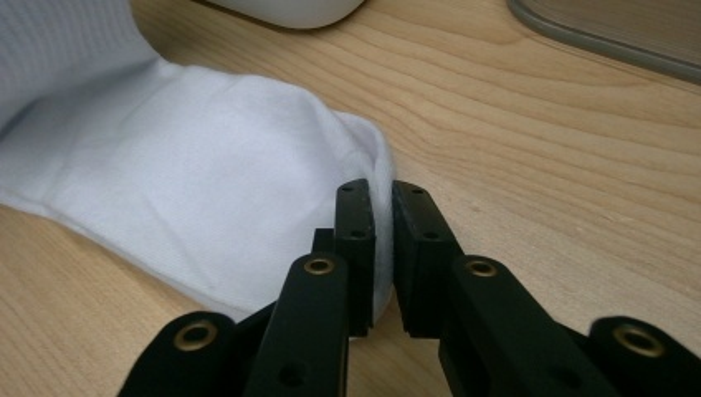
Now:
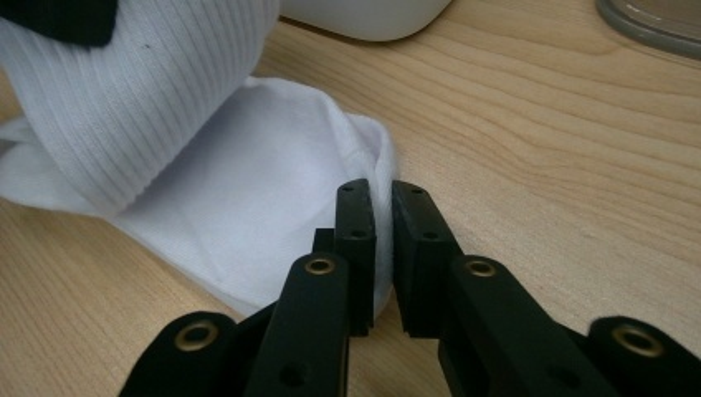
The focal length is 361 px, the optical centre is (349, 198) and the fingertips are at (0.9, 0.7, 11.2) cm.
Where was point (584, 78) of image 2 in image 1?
[488, 66]
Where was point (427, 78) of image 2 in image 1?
[346, 64]
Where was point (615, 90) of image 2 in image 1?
[515, 77]
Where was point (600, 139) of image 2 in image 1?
[496, 122]
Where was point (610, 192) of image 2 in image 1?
[500, 170]
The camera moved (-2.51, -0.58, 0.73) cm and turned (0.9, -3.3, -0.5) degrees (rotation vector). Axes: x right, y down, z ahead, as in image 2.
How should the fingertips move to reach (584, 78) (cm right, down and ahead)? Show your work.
In image 1: (488, 66)
Lens distortion: small
Corrected for the turn = (488, 66) rotated by (-0.9, 3.3, 0.5) degrees = (513, 71)
Disparity in x = 513 - 584 = -71 px
Pixels from centre = 513 - 349 = 164 px
Depth = (focal length * move right - pixels from centre * move ahead) / disparity = (361 * (-2.51) - 164 * 0.73) / (-71) = (-906.11 - 119.72) / (-71) = -1025.83 / (-71) = 14.4 cm
Right of the camera = (x - centre x) * depth / focal length = (584 - 349) * 14.4 / 361 = 9.4 cm
Down from the camera = (y - centre y) * depth / focal length = (78 - 198) * 14.4 / 361 = -4.8 cm
From the fingertips = (right, down, depth) - fingertips = (9.4, -4.8, 14.4) - (0.9, 0.7, 11.2) = (8.5, -5.5, 3.2) cm
If I closed now, would that point be between the fingertips? no
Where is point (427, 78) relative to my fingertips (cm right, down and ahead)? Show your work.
In image 1: (346, 64)
Lens distortion: small
Corrected for the turn = (346, 64) rotated by (-0.9, 3.3, 0.5) degrees = (368, 70)
Disparity in x = 368 - 427 = -59 px
Pixels from centre = 368 - 349 = 19 px
Depth = (focal length * move right - pixels from centre * move ahead) / disparity = (361 * (-2.51) - 19 * 0.73) / (-59) = (-906.11 - 13.87) / (-59) = -919.98 / (-59) = 15.6 cm
Right of the camera = (x - centre x) * depth / focal length = (427 - 349) * 15.6 / 361 = 3.4 cm
Down from the camera = (y - centre y) * depth / focal length = (78 - 198) * 15.6 / 361 = -5.2 cm
From the fingertips = (right, down, depth) - fingertips = (3.4, -5.2, 15.6) - (0.9, 0.7, 11.2) = (2.5, -5.9, 4.4) cm
If I closed now, would that point be between the fingertips? no
